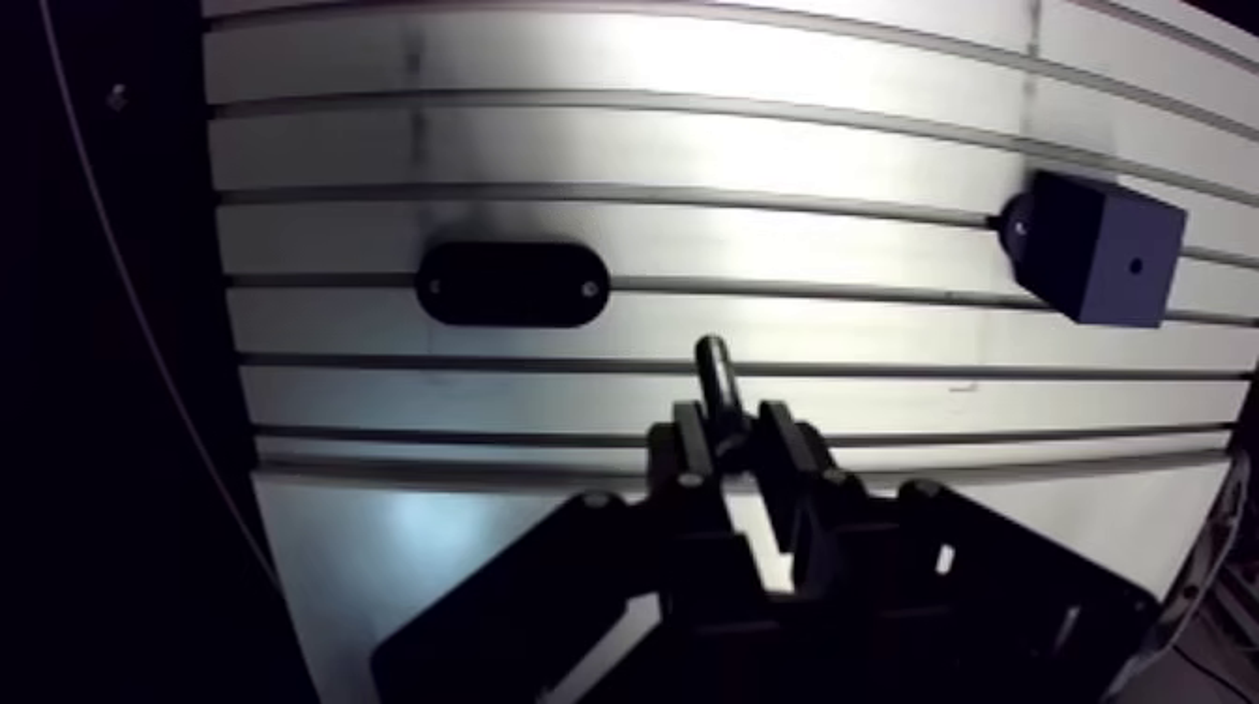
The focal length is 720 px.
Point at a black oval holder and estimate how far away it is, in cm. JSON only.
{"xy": [512, 283], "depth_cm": 37.0}
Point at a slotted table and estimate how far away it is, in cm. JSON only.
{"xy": [750, 133], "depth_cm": 35.7}
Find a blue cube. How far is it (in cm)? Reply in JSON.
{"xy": [1100, 249], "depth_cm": 31.5}
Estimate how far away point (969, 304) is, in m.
0.41
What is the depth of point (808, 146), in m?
0.36
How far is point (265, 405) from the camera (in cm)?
41.3
